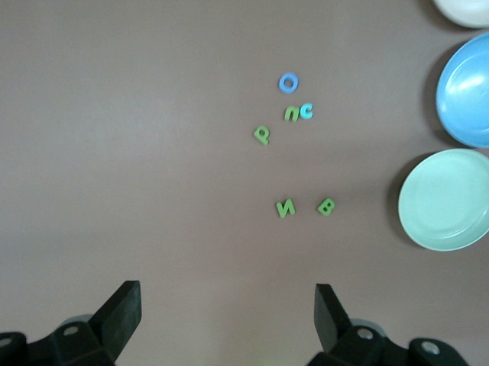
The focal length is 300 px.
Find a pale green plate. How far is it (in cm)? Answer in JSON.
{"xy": [444, 197], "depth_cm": 57.5}
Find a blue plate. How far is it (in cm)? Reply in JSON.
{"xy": [462, 91], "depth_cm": 53.6}
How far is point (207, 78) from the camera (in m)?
0.538
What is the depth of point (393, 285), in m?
0.614
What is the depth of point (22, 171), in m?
0.569
